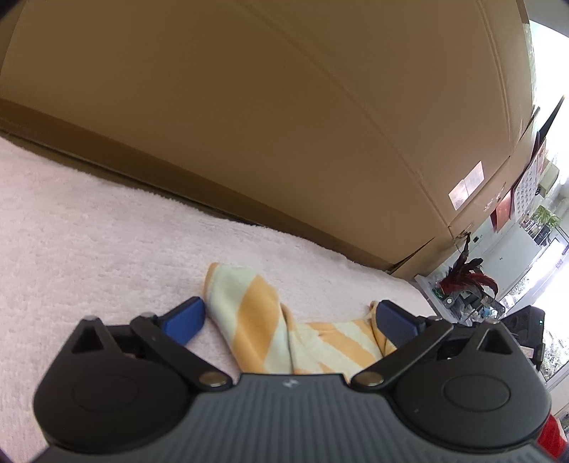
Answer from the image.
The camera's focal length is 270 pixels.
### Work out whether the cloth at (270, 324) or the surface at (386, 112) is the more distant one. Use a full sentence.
Of the pair the cloth at (270, 324) and the surface at (386, 112), the one farther out is the surface at (386, 112).

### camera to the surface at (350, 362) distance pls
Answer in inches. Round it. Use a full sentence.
The surface at (350, 362) lies at roughly 7 in from the camera.

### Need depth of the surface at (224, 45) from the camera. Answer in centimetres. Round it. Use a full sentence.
Looking through the camera, the surface at (224, 45) is about 14 cm away.

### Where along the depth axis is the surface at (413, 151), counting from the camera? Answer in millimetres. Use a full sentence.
In this image, the depth of the surface at (413, 151) is roughly 288 mm.

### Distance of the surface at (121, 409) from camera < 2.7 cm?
no

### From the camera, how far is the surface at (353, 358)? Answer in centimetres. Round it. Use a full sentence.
The camera sees the surface at (353, 358) at a depth of 19 cm.

